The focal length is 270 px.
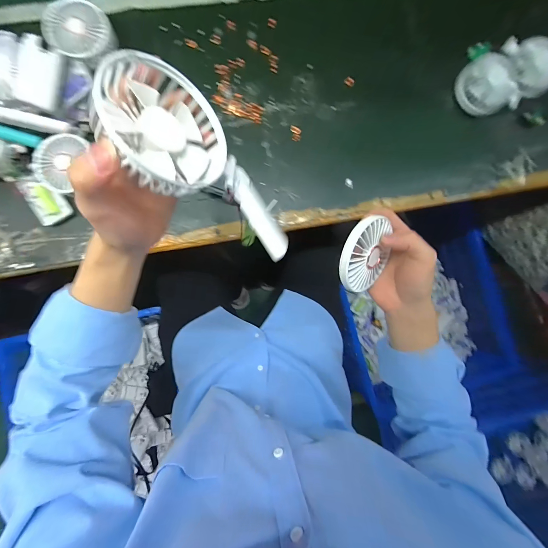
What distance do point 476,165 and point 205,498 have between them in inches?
25.13

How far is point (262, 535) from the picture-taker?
21.7 centimetres

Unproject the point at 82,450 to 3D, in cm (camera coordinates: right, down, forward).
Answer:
(-17.8, 16.4, 25.2)

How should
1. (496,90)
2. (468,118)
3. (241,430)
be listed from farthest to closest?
(468,118), (496,90), (241,430)

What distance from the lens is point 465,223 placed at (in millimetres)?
837

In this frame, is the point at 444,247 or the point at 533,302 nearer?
the point at 533,302

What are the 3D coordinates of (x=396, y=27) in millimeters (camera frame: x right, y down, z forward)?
(213, -428, 471)

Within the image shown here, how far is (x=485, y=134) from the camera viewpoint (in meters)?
0.492

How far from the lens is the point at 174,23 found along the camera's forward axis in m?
0.447

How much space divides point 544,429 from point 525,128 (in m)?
1.235

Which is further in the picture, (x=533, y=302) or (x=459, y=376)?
(x=533, y=302)

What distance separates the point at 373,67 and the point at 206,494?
2.160 feet

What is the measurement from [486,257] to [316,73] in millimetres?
680

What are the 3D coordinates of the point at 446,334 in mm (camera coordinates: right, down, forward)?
(569, 201, 895)

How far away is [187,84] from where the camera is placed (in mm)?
199

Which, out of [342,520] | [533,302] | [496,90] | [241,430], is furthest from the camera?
[533,302]

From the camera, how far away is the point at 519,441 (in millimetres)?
1077

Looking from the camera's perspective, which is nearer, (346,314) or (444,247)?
(346,314)

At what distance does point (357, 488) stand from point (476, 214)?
836mm

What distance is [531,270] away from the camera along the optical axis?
0.645 metres

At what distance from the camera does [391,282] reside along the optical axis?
0.315 meters

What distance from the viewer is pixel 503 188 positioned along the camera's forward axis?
1.586ft

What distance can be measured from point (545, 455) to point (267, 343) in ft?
4.340
